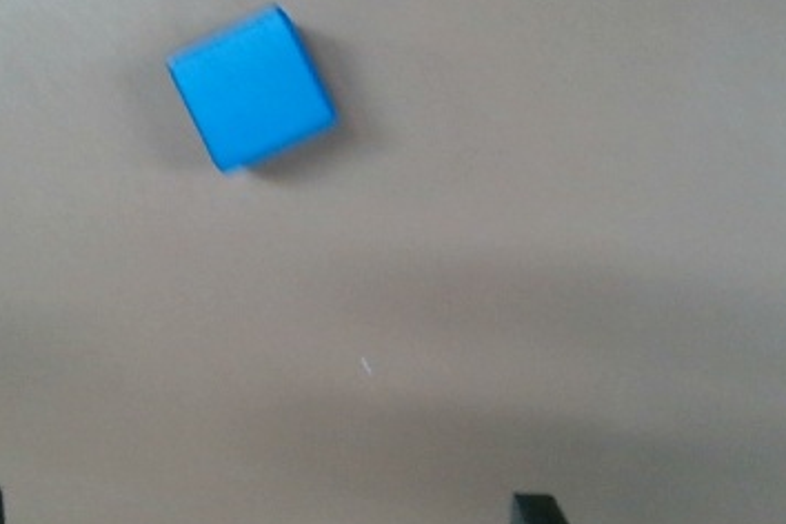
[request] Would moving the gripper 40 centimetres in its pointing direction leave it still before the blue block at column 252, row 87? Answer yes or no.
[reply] No.
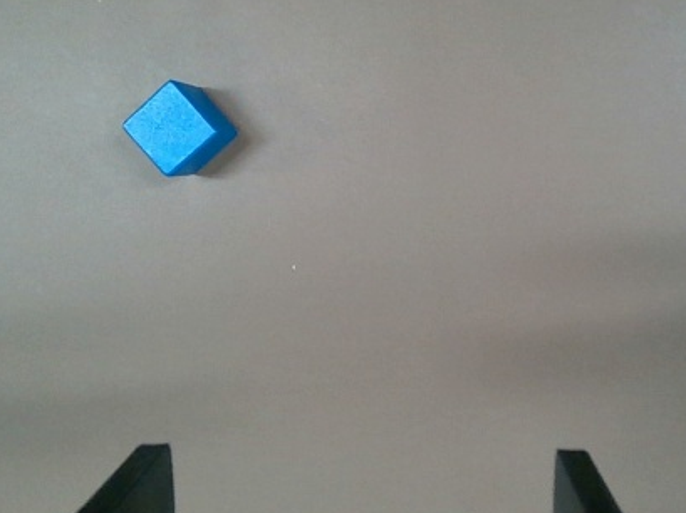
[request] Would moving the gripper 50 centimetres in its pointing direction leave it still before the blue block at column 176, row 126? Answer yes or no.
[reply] No.
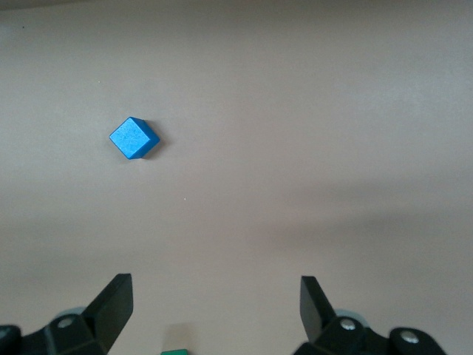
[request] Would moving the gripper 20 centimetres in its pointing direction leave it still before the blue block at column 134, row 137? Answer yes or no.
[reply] Yes.
